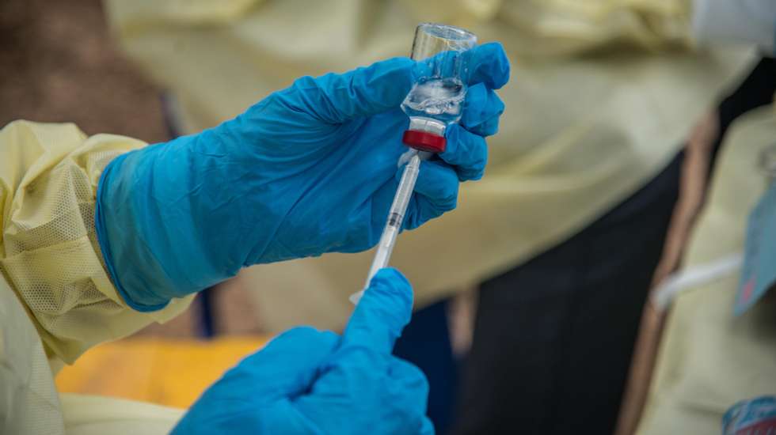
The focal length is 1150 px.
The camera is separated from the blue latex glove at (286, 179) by 54.4cm.
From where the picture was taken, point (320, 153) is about 54.6cm away.
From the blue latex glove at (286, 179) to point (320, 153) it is 2.1cm.
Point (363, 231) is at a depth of 55.1cm.
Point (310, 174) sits 55.1cm from the camera.
